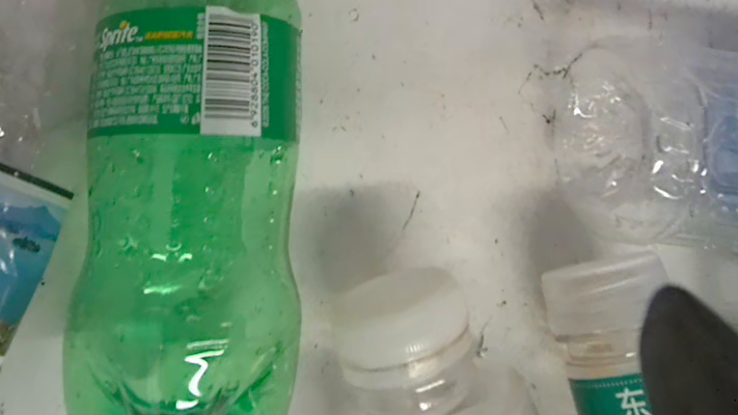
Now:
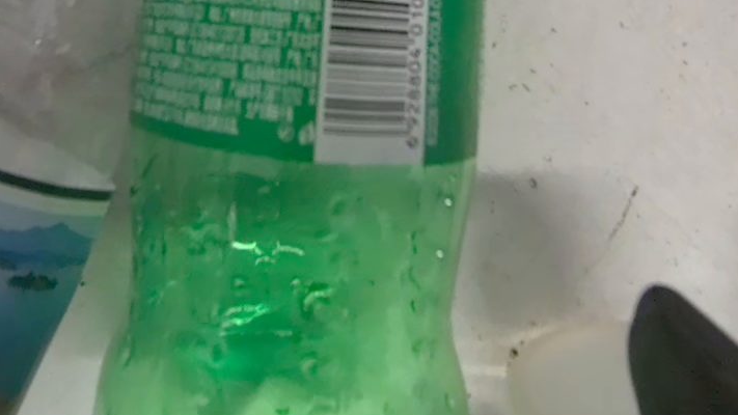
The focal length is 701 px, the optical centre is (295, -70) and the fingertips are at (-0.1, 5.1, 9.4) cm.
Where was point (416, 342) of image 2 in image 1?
[266, 254]
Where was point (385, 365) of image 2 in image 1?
[246, 262]
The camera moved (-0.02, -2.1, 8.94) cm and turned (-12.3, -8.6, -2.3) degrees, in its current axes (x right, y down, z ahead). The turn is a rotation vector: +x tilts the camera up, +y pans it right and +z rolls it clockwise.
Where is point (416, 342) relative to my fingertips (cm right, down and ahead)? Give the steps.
Same point in image 1: (266, 254)
Lens distortion: small
Without the rotation = (266, 254) rotated by (12.3, 8.6, 2.3) degrees = (361, 87)
Shift in y = 87 − 342 = -255 px
Pixels from centre = 87 − (-70) = 157 px
Depth = (focal length × move down − pixels from centre × move ahead) / shift = (701 × (-2.1) − 157 × 8.94) / (-255) = (-1472.1 − 1403.58) / (-255) = -2875.68 / (-255) = 11.3 cm
Right of the camera ≈ 2.0 cm
Down from the camera ≈ 6.2 cm
Offset = (right, down, depth) − fingertips = (2.0, 6.2, 11.3) − (-0.1, 5.1, 9.4) = (2.1, 1.1, 1.9) cm
Is that point where the fingertips would close? no
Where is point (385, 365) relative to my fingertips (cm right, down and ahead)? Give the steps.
Same point in image 1: (246, 262)
Lens distortion: small
Without the rotation = (246, 262) rotated by (12.3, 8.6, 2.3) degrees = (342, 92)
Shift in y = 92 − 365 = -273 px
Pixels from centre = 92 − (-70) = 162 px
Depth = (focal length × move down − pixels from centre × move ahead) / shift = (701 × (-2.1) − 162 × 8.94) / (-273) = (-1472.1 − 1448.28) / (-273) = -2920.38 / (-273) = 10.7 cm
Right of the camera ≈ 1.4 cm
Down from the camera ≈ 6.2 cm
Offset = (right, down, depth) − fingertips = (1.4, 6.2, 10.7) − (-0.1, 5.1, 9.4) = (1.5, 1.1, 1.3) cm
Is that point where the fingertips would close? maybe
